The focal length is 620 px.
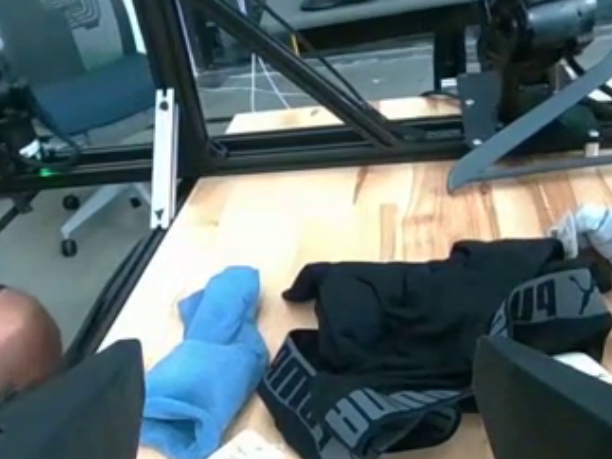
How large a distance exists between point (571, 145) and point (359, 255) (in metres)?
0.252

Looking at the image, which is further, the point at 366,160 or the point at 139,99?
the point at 139,99

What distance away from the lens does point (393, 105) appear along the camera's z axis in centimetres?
78.4

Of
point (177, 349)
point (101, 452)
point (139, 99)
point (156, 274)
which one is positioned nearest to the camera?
point (101, 452)

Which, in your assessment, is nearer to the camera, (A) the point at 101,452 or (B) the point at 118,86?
(A) the point at 101,452

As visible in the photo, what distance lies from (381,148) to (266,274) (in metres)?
0.219

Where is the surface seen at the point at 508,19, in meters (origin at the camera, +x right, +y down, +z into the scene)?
(0.186, -0.193, 0.588)

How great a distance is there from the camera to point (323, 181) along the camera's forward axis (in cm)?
64.9

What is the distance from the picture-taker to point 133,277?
54.6cm

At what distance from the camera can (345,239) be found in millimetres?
549

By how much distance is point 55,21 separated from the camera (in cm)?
229.3

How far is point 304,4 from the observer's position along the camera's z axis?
102.4 centimetres

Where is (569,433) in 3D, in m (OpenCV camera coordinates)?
(0.034, 0.026, 0.080)

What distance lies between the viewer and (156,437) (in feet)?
1.219

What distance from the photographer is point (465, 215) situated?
55.9cm

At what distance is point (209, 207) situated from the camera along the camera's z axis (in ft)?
2.090

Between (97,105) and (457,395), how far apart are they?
2.029 meters

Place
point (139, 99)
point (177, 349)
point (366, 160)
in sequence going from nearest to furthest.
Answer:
point (177, 349), point (366, 160), point (139, 99)

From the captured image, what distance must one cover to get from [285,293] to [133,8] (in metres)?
0.356

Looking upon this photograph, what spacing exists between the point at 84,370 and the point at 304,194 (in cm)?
54.8

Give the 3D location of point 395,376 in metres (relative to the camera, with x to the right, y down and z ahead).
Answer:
(0.052, 0.088, 0.367)

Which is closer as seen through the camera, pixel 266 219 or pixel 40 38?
pixel 266 219

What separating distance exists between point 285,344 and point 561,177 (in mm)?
335
